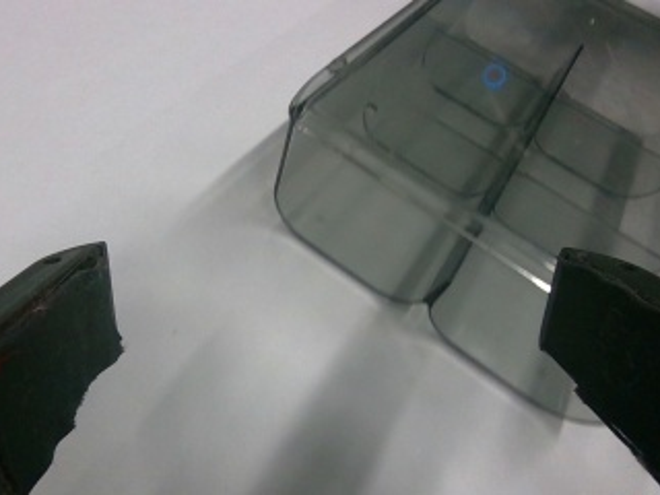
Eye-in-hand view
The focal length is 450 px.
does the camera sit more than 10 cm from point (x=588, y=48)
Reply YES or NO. YES
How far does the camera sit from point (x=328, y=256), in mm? 155 mm
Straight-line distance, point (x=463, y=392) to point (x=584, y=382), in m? 0.062 m
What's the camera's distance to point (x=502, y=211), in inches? 7.5 in
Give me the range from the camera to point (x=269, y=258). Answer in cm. 14.9 cm
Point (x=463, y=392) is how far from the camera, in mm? 143 mm
